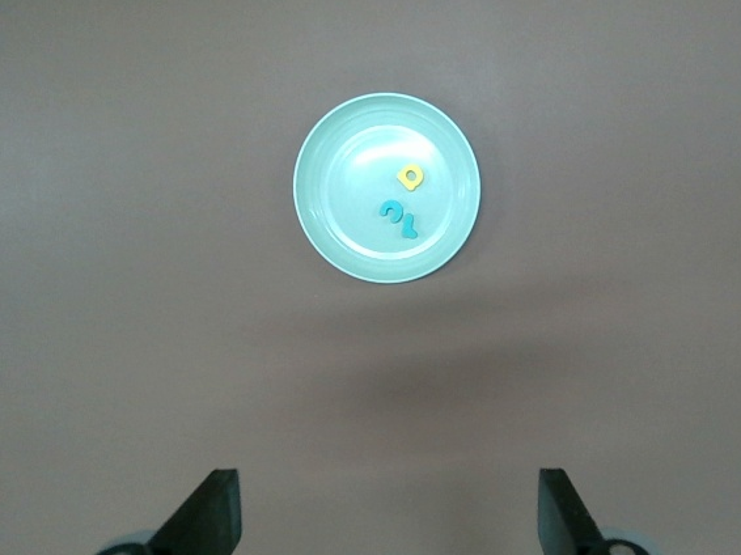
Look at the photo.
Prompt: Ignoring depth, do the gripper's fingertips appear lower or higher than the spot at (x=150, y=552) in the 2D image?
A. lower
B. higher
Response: B.

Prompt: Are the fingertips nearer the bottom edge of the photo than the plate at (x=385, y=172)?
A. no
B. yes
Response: B.

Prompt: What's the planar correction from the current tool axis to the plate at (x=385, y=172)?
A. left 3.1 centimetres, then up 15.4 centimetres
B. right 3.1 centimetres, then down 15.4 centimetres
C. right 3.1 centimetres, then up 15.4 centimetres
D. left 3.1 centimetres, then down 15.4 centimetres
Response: A.

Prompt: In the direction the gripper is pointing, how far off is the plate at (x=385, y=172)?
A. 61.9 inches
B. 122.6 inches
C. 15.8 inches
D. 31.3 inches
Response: C.

